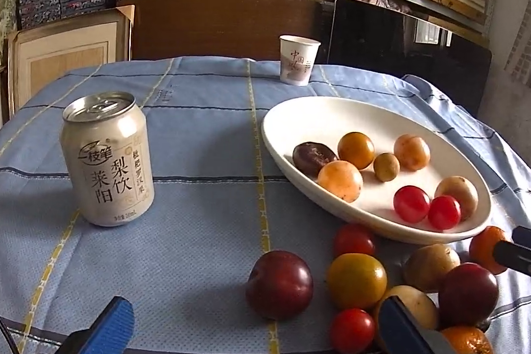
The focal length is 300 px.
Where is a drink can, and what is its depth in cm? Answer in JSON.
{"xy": [106, 133], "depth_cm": 16.7}
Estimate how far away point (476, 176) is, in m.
0.28
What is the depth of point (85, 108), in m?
0.17
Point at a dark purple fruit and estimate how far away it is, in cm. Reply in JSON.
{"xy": [309, 155], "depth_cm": 26.3}
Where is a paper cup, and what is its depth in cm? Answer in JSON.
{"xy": [299, 51], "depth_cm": 45.8}
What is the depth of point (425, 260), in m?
0.18
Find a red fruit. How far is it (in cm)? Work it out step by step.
Position in the image: (279, 286)
Edges: (268, 318), (293, 253)
Size in the image = √((293 − 268)² + (318 − 253)²) = 70 px
True size ≈ 3.9 cm
Depth = focal length × true size / size in the image = 300 × 3.9 / 70 = 16.7 cm
